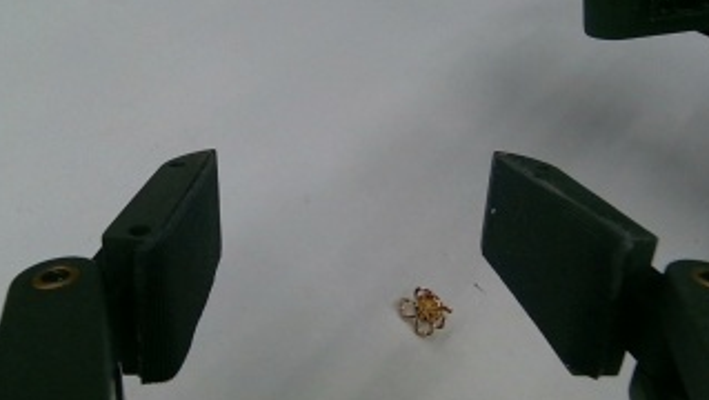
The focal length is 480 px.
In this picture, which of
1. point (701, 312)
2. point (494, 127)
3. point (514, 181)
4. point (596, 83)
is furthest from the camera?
point (596, 83)

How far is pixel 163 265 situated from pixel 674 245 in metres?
0.239

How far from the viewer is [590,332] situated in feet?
0.263

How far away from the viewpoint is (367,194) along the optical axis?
0.735ft

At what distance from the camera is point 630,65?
1.029 feet

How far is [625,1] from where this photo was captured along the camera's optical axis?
0.495 feet

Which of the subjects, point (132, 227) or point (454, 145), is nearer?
point (132, 227)

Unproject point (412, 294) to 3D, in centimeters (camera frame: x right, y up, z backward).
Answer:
(2.3, -3.8, -19.8)

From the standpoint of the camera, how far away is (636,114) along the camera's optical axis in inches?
11.24

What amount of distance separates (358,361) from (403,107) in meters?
0.139

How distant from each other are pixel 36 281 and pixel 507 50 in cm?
29.8

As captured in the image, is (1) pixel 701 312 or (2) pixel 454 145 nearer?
(1) pixel 701 312

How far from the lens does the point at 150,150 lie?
0.722 feet

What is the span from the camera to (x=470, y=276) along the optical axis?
207mm

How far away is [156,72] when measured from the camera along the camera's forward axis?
0.251 metres

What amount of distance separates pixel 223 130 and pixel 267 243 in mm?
68

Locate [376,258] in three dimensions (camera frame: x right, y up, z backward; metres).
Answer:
(0.009, -0.025, -0.205)

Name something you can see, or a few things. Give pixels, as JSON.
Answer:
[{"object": "tiny gold wire trinket", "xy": [425, 310]}]
